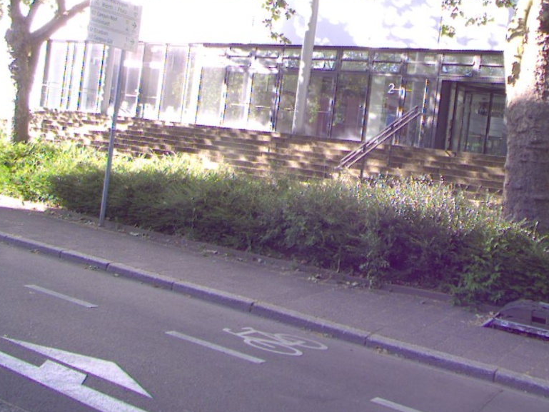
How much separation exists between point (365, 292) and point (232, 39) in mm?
19606

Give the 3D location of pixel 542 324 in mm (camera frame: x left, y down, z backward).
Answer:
(-2783, 1181, -7224)

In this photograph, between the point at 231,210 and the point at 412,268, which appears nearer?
the point at 412,268

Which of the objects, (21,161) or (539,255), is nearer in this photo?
(539,255)

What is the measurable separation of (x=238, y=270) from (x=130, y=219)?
3.07 metres

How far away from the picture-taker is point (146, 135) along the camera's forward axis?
2222 cm

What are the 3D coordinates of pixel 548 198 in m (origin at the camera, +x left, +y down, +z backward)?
(-3.35, -0.08, -8.44)

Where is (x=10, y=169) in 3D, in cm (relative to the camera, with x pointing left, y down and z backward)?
(491, -67, -1344)

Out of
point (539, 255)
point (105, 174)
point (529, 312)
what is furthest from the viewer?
point (105, 174)

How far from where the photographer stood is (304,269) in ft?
31.2

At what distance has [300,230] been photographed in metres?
9.40

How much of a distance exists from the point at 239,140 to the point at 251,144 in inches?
18.4

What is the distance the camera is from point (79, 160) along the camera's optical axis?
42.1 feet

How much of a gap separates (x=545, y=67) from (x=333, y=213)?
3.32 metres

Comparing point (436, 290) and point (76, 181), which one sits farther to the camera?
point (76, 181)

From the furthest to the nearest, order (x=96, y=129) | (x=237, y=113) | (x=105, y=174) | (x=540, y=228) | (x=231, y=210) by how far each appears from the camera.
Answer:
1. (x=237, y=113)
2. (x=96, y=129)
3. (x=105, y=174)
4. (x=231, y=210)
5. (x=540, y=228)

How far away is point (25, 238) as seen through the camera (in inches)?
396

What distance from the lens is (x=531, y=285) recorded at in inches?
316

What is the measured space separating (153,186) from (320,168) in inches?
266

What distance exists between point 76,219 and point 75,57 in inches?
886

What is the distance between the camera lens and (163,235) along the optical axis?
36.0 feet

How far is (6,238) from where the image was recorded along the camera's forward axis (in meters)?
10.00

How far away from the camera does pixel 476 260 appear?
8202 mm
